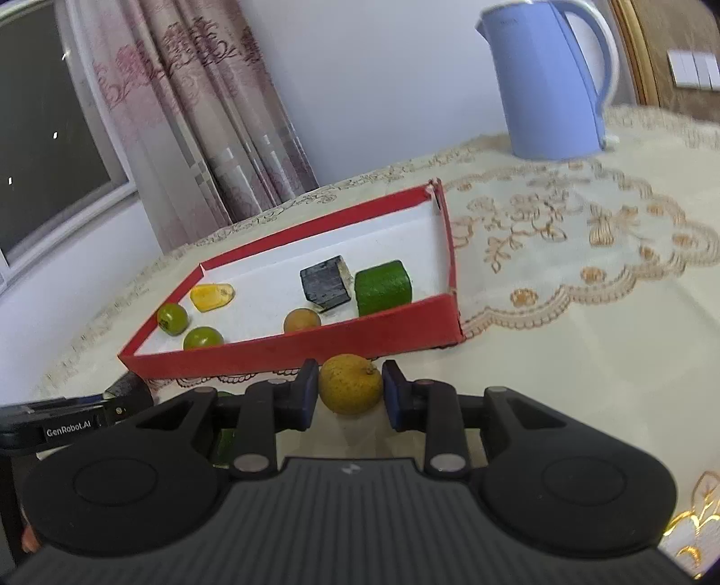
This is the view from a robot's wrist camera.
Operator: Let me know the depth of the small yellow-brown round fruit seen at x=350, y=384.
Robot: 124 mm
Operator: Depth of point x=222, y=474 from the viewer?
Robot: 53 mm
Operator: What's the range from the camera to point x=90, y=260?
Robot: 848 mm
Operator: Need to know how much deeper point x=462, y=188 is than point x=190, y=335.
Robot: 136 mm
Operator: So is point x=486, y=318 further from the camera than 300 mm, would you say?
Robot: no
